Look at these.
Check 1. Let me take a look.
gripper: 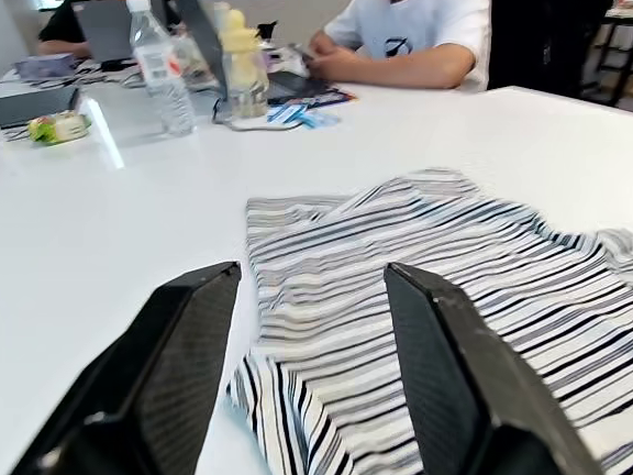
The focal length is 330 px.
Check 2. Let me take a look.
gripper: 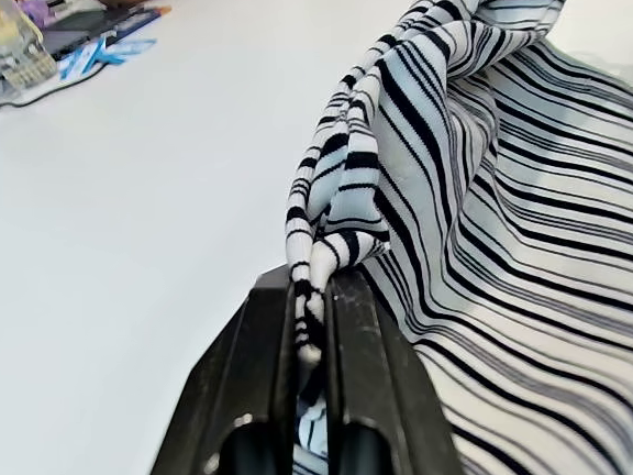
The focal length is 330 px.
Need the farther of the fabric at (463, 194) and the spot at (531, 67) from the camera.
spot at (531, 67)
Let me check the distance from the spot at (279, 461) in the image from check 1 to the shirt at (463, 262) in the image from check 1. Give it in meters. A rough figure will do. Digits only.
0.24
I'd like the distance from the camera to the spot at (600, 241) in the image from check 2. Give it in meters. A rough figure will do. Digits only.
0.14
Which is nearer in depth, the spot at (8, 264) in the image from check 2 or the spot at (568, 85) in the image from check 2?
spot at (568, 85) in the image from check 2
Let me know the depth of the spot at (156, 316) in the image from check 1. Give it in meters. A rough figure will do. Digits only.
0.07
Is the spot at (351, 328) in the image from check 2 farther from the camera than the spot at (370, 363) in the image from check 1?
No.
